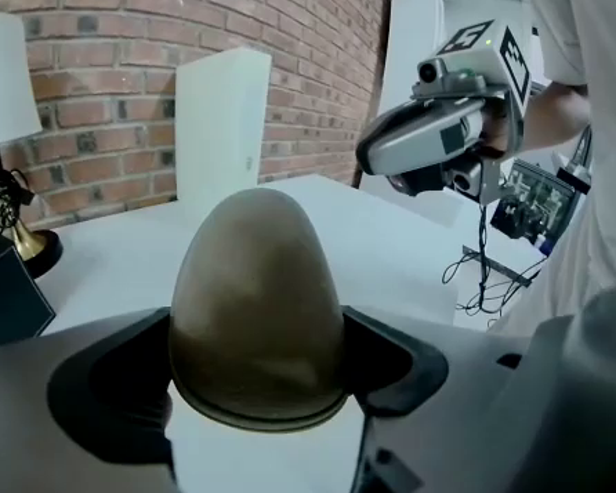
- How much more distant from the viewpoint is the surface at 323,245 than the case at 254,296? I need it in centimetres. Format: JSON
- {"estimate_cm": 35.3}
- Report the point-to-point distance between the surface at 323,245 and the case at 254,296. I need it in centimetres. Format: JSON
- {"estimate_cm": 35.8}
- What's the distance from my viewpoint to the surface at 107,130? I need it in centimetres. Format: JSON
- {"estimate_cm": 24.9}
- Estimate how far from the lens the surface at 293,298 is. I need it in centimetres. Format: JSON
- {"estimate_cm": 9.6}
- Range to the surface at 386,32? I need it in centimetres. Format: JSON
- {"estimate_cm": 88.7}
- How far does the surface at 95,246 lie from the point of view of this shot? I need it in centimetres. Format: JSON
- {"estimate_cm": 25.9}
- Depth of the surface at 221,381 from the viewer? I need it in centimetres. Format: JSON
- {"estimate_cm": 8.6}
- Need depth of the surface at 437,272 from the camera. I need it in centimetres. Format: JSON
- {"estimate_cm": 44.3}
